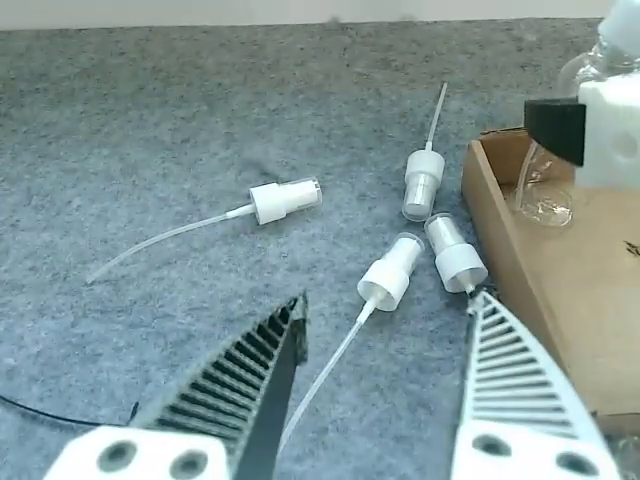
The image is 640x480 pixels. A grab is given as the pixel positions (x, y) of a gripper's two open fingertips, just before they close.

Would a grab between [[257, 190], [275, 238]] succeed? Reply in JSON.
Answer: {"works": true}

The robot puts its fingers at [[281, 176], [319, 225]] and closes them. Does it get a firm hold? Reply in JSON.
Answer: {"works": true}

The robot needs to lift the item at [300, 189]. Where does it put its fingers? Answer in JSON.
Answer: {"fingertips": [[264, 179], [304, 233]]}

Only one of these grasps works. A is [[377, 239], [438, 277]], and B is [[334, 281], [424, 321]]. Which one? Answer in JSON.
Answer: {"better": "B", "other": "blocked"}

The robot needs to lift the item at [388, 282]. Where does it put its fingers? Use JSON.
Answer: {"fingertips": [[348, 272], [419, 317]]}

